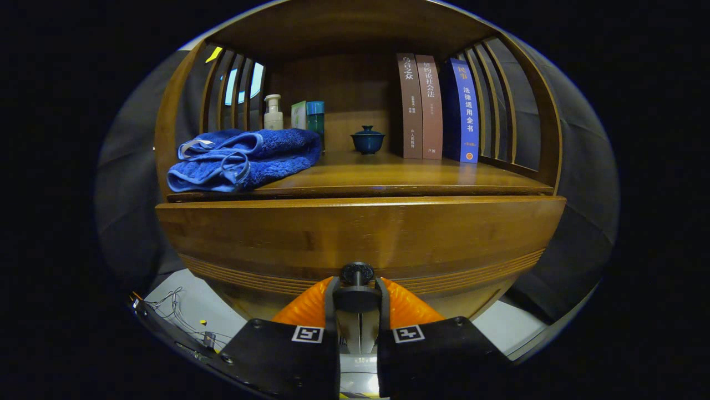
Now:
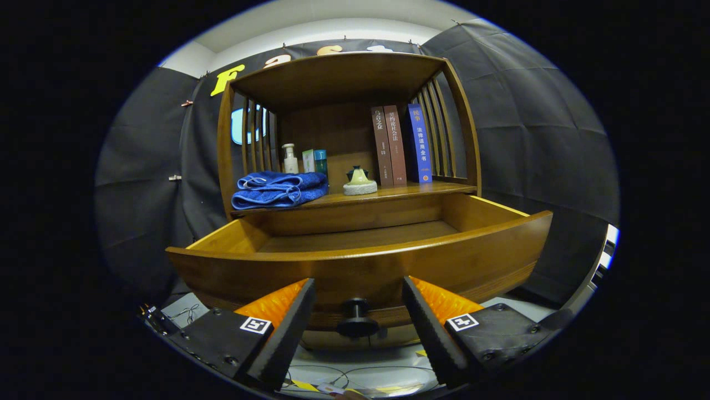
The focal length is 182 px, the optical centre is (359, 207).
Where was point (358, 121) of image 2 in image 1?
[376, 73]
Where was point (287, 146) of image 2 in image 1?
[270, 98]
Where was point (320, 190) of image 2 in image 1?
[304, 158]
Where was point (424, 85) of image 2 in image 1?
[468, 46]
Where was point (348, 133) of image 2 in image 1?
[359, 86]
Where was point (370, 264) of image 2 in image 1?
moved
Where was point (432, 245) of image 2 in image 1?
moved
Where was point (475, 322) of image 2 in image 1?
on the gripper
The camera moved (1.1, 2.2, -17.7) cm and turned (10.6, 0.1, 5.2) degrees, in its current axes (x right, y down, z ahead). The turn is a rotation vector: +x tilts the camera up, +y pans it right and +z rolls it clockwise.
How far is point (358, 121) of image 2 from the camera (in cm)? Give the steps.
Same point in image 1: (376, 73)
Lens distortion: too large to triangulate
Depth ≈ 60.0 cm
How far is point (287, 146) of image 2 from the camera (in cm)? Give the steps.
Same point in image 1: (270, 98)
Lens distortion: too large to triangulate
Depth ≈ 50.7 cm
